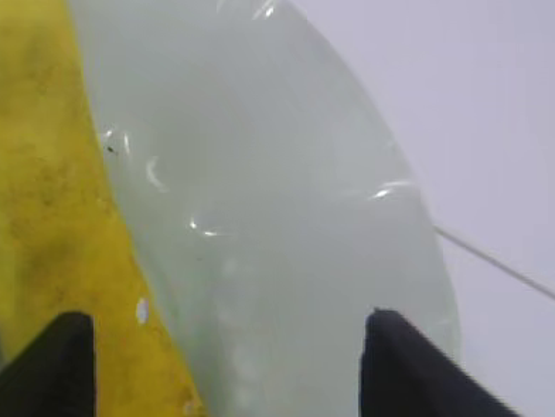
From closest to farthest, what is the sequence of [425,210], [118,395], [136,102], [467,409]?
[467,409], [118,395], [136,102], [425,210]

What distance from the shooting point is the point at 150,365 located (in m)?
0.171

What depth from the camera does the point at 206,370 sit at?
0.690ft

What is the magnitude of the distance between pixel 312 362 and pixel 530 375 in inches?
5.76

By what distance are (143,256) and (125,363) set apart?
4.5cm

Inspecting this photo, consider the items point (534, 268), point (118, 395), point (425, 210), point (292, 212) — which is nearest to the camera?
point (118, 395)

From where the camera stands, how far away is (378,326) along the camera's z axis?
0.114m

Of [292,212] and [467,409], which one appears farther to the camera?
[292,212]

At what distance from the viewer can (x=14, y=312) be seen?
16.2cm

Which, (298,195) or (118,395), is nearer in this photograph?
(118,395)

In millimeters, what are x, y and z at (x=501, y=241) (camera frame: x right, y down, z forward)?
(100, 15, 325)

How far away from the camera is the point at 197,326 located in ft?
0.693

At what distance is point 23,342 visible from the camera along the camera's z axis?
16.3 cm

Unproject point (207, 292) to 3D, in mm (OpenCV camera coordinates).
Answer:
(-22, 26, 214)

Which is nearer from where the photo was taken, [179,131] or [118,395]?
[118,395]

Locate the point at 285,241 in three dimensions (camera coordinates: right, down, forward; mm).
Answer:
(2, 10, 219)

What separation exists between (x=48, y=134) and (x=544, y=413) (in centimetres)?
25.7

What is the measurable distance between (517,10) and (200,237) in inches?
9.25

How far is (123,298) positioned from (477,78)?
224 mm

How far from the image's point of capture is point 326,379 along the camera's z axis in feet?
0.698

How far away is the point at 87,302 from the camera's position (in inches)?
6.41

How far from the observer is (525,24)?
0.366 metres

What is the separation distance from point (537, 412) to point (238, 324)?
0.556 ft
